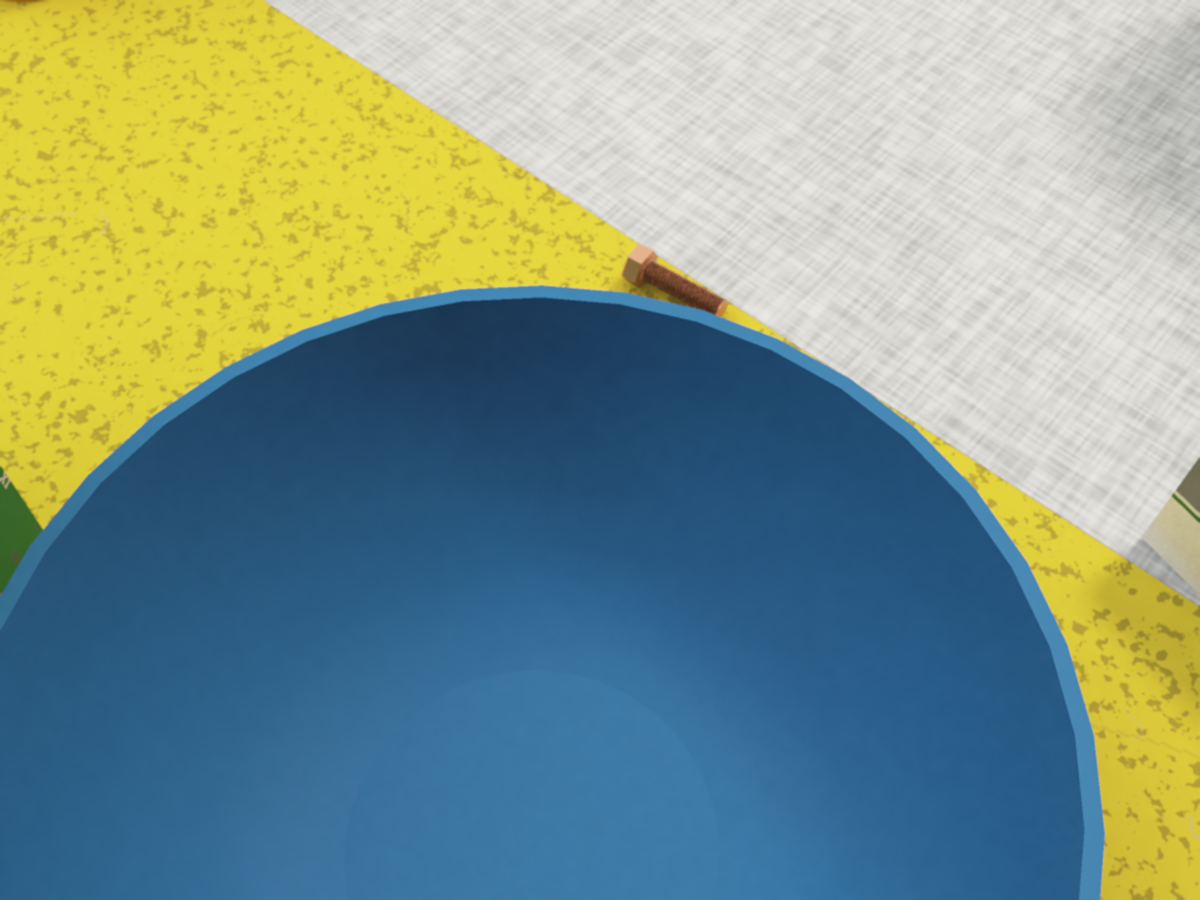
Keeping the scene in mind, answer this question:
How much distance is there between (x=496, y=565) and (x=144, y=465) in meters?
0.076

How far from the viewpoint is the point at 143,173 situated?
0.359 m

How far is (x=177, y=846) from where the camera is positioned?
0.241m

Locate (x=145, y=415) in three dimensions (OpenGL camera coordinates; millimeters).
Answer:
(-107, 8, -316)

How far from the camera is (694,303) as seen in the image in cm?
33.1

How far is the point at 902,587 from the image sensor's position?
9.84 inches

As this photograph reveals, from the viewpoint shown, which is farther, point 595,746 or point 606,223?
point 606,223

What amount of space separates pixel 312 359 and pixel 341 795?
85 mm

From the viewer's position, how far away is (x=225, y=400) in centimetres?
24.5

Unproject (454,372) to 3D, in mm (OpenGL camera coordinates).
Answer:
(-29, 15, -265)

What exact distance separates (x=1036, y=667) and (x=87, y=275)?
0.246 meters

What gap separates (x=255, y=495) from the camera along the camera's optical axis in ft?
0.848

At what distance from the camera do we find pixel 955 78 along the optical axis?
0.385m

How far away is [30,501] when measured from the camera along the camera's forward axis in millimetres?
303

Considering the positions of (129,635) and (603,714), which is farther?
(603,714)

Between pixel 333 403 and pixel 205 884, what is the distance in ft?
0.299

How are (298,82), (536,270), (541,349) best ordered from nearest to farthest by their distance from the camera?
(541,349)
(536,270)
(298,82)
